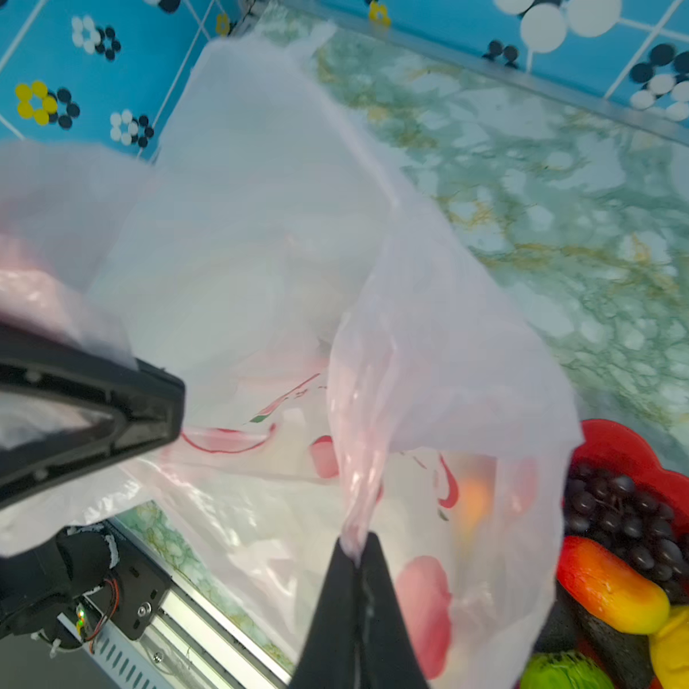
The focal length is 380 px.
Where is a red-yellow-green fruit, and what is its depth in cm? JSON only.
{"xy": [621, 599], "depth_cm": 30.1}
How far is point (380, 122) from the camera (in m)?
0.536
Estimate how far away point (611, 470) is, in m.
0.371
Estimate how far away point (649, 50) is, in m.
0.425
